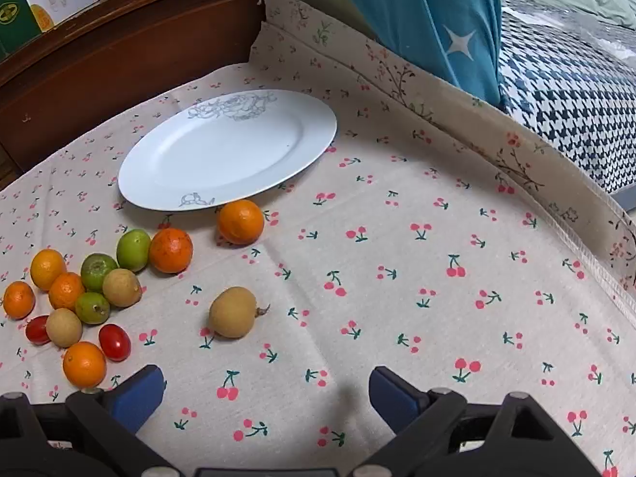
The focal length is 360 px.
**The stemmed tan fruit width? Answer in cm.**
3.1 cm

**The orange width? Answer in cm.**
3.3 cm

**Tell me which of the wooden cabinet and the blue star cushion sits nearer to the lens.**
the blue star cushion

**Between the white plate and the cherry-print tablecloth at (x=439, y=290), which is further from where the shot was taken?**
the white plate

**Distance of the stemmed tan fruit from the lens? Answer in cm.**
19.6 cm

